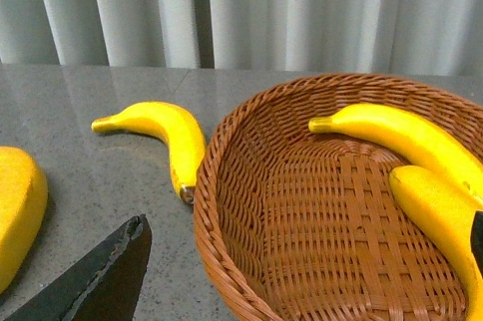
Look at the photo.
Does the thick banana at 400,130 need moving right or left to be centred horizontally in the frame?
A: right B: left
B
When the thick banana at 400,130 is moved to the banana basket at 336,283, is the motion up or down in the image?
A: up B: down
B
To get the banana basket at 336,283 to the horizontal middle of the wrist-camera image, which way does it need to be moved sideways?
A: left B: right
A
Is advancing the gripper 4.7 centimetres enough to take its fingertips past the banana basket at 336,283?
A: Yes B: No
B
